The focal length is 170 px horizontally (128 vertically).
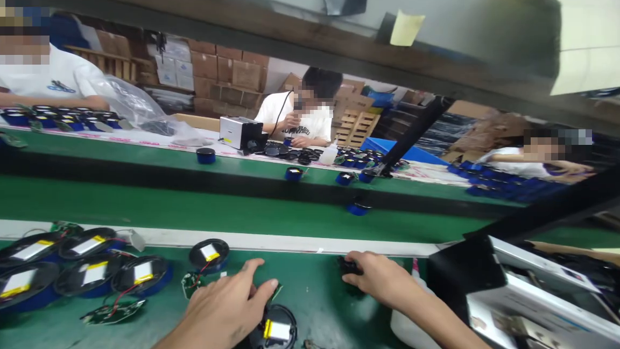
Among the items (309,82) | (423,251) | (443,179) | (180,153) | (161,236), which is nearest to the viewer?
(161,236)

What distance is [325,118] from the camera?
41.46 inches

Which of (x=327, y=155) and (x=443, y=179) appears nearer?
(x=327, y=155)

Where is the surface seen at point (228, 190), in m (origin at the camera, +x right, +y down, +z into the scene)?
(-0.275, 0.073, 0.540)

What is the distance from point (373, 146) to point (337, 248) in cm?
132.5

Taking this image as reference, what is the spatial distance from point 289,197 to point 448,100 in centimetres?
63.3

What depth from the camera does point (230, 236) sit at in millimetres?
319

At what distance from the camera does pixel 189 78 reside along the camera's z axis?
94.52 inches

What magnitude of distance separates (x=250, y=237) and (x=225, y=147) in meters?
0.520

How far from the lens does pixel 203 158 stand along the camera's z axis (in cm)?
54.9

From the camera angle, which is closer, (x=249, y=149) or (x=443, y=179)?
(x=249, y=149)

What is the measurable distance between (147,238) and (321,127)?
3.348 ft

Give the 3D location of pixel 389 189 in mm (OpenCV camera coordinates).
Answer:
(309, 78, 713)

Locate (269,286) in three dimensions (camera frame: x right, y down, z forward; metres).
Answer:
(-0.056, 0.205, 0.222)

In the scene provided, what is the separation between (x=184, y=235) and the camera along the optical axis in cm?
30.1

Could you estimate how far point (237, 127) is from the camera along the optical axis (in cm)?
63.9

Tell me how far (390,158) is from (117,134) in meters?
1.072

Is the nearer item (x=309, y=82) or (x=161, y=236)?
(x=161, y=236)

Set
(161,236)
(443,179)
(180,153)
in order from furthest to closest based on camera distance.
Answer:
1. (443,179)
2. (180,153)
3. (161,236)

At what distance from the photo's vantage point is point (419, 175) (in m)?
0.956

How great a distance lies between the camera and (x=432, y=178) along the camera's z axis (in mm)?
968

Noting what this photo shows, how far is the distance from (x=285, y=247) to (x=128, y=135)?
31.93 inches

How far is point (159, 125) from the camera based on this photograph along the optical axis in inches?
25.43
